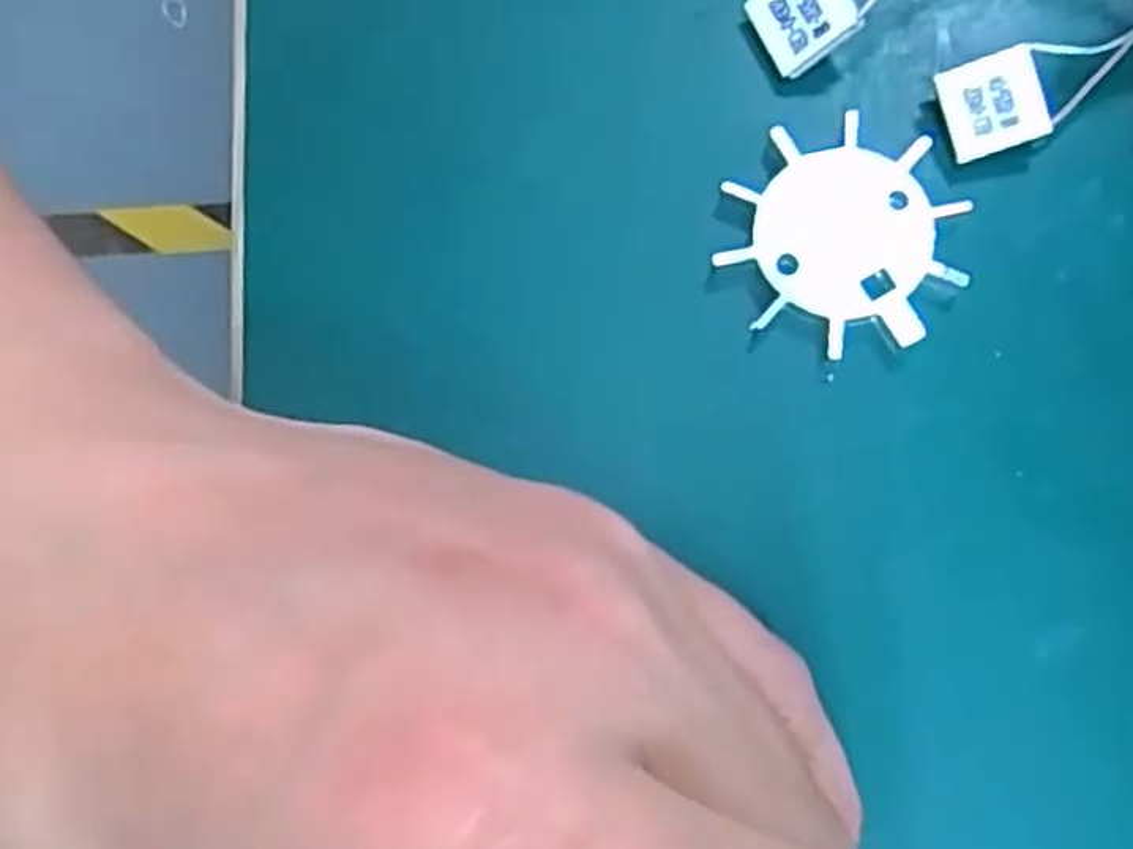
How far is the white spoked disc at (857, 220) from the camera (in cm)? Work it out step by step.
Edge pixels: (713, 267), (949, 267)
Physical span ≈ 3.9 cm
Span in pixels = 949 − 713 = 236 px
Focal length ≈ 1130 px
Depth = focal length × physical span ÷ span in pixels = 1130 × 3.9 ÷ 236 = 18.7 cm
